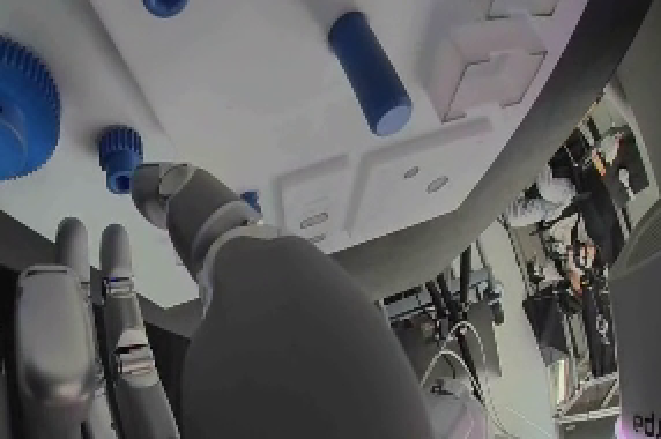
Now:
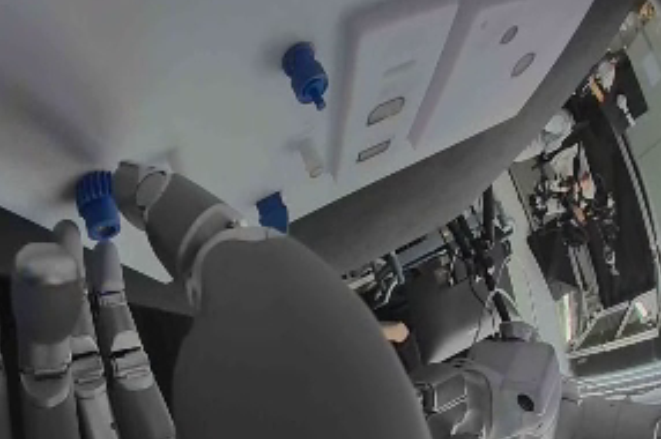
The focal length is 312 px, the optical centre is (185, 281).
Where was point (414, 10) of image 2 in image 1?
[322, 173]
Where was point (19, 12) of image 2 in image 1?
[104, 182]
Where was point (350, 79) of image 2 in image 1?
[282, 208]
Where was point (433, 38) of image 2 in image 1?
[343, 182]
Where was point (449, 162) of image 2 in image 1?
[399, 241]
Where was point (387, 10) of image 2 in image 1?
[302, 175]
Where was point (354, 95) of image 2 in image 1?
[287, 215]
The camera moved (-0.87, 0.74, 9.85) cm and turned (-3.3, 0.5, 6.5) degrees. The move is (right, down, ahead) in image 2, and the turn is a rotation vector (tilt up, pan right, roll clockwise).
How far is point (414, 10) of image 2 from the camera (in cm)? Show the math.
In image 1: (322, 173)
Lens distortion: too large to triangulate
Estimated depth ~ 8.1 cm
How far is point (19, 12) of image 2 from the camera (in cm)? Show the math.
In image 1: (104, 182)
Lens distortion: too large to triangulate
Estimated depth ~ 6.1 cm
